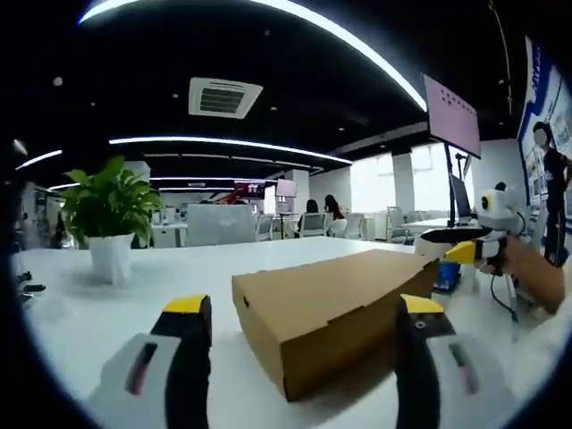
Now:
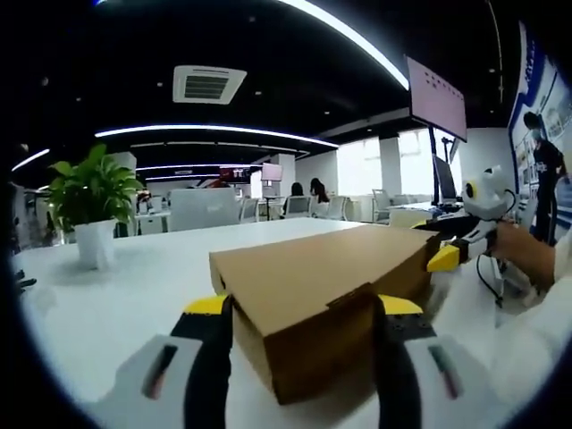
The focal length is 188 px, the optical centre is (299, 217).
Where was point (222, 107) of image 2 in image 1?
[237, 121]
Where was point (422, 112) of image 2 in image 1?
[439, 131]
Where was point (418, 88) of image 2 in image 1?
[435, 106]
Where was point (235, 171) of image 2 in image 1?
[250, 186]
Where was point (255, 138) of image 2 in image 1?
[269, 154]
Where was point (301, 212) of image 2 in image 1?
[316, 229]
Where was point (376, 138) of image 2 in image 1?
[389, 155]
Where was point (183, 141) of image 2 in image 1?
[198, 154]
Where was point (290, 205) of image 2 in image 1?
[305, 221]
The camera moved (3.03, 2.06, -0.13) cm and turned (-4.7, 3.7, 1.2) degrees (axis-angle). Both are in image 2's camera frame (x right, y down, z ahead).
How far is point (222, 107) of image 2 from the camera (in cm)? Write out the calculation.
Same point in image 1: (237, 121)
Lens distortion: too large to triangulate
Estimated depth ≈ 277.8 cm
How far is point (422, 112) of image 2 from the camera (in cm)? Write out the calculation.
Same point in image 1: (439, 131)
Lens distortion: too large to triangulate
Estimated depth ≈ 64.5 cm
